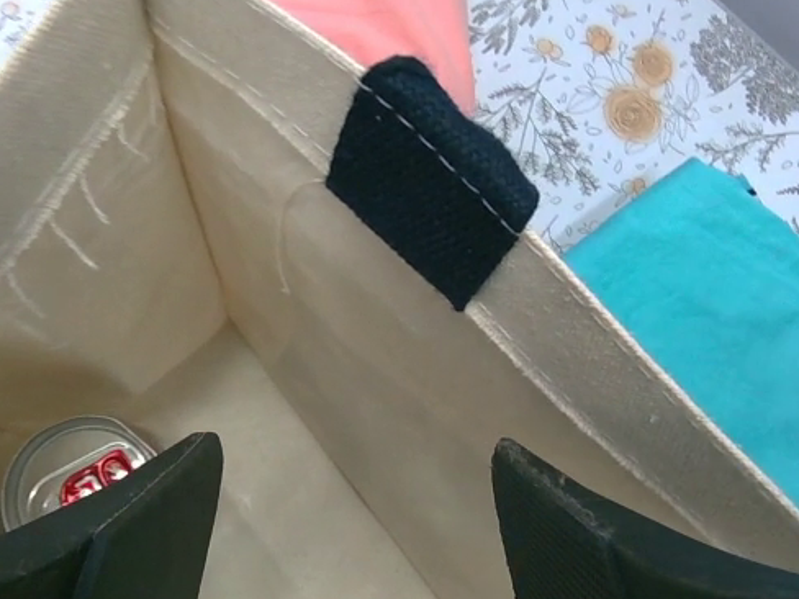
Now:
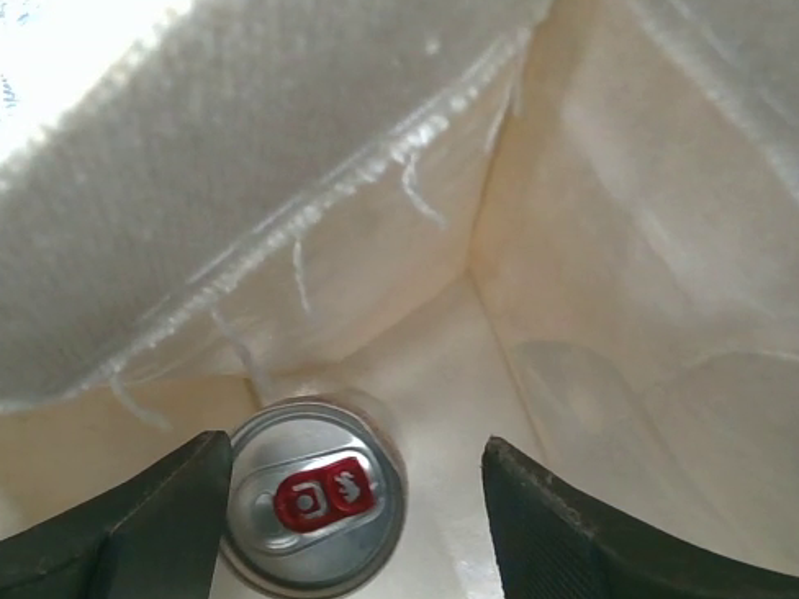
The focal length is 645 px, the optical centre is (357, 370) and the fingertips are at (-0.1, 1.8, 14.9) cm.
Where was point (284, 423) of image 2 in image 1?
[72, 433]
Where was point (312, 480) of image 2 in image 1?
[89, 476]
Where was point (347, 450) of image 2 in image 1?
[114, 446]
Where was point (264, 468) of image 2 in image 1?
[53, 473]
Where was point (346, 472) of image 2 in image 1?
[115, 463]
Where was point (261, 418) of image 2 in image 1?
[53, 429]
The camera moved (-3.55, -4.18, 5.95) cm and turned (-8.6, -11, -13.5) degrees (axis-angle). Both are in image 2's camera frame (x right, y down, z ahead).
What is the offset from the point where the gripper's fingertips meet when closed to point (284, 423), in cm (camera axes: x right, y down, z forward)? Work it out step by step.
Match in image 1: (72, 433)
Lens distortion: small
Without the rotation = (72, 433) rotated by (8.6, 11, 13.5) degrees = (213, 285)
Parallax in y = 285 - 423 = -138 px
Pixels from centre = 285 - 370 = -85 px
Depth = (focal length * move down - pixels from centre * move ahead) / parallax = (645 * (-4.18) - (-85) * 5.95) / (-138) = (-2696.1 - (-505.75)) / (-138) = -2190.35 / (-138) = 15.9 cm
Right of the camera = (x - centre x) * depth / focal length = (284 - 357) * 15.9 / 645 = -1.8 cm
Down from the camera = (y - centre y) * depth / focal length = (423 - 370) * 15.9 / 645 = 1.3 cm
Offset = (right, down, depth) - fingertips = (-1.8, 1.3, 15.9) - (-0.1, 1.8, 14.9) = (-1.7, -0.5, 1.0) cm
Would closing now pinch that exact spot? maybe
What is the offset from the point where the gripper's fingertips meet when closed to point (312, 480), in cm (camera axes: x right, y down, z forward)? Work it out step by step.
Match in image 1: (89, 476)
Lens distortion: small
Without the rotation = (89, 476) rotated by (8.6, 11, 13.5) degrees = (221, 328)
Parallax in y = 328 - 480 = -152 px
Pixels from centre = 328 - 370 = -42 px
Depth = (focal length * move down - pixels from centre * move ahead) / parallax = (645 * (-4.18) - (-42) * 5.95) / (-152) = (-2696.1 - (-249.9)) / (-152) = -2446.2 / (-152) = 16.1 cm
Right of the camera = (x - centre x) * depth / focal length = (312 - 357) * 16.1 / 645 = -1.1 cm
Down from the camera = (y - centre y) * depth / focal length = (480 - 370) * 16.1 / 645 = 2.7 cm
Offset = (right, down, depth) - fingertips = (-1.1, 2.7, 16.1) - (-0.1, 1.8, 14.9) = (-1.0, 0.9, 1.2) cm
Would closing now pinch that exact spot? maybe
